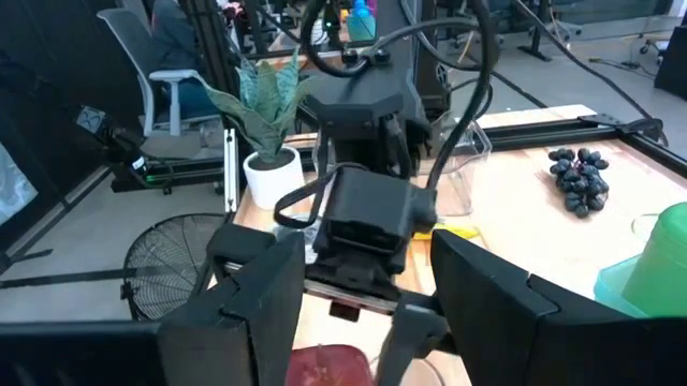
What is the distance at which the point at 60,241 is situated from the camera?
190.6cm

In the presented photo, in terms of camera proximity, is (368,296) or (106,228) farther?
(106,228)

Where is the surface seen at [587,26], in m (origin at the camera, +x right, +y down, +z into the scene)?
(2.919, -1.970, 4.096)

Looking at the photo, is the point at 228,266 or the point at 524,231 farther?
the point at 524,231

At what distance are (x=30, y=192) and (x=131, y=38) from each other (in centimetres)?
105.4

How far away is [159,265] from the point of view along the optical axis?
114.3cm

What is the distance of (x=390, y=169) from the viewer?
245mm

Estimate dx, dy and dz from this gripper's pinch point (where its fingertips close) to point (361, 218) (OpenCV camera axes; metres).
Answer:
(0.000, -0.005, 0.069)

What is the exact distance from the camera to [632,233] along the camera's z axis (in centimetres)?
45.5

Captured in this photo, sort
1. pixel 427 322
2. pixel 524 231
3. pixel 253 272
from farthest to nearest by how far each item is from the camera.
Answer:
pixel 524 231 → pixel 427 322 → pixel 253 272

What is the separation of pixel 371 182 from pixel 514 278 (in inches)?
4.61

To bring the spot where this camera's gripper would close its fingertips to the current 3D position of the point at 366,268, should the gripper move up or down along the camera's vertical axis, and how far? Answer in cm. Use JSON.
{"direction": "down", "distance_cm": 2.7}

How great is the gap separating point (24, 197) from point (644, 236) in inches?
103.47

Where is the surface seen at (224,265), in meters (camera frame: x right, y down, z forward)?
(-0.073, 0.046, 0.218)

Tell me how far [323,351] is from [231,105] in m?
0.402

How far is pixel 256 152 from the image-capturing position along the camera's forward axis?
59.0 centimetres

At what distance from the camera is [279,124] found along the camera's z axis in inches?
20.78

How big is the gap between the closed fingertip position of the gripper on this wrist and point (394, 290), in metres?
0.115

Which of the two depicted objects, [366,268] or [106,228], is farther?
[106,228]

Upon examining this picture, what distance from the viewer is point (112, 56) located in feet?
9.029

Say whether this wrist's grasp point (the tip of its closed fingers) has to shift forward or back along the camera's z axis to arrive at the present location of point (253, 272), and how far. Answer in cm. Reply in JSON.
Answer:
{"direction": "back", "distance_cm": 3.2}

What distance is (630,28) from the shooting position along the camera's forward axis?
153.80 inches

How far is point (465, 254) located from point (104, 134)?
0.696 metres

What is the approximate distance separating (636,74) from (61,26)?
456.5 cm

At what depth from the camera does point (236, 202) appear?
23.51 inches

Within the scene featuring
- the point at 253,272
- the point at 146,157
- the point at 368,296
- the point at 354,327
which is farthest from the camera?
the point at 146,157

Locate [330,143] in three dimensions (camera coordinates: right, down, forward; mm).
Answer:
(-8, -34, 239)
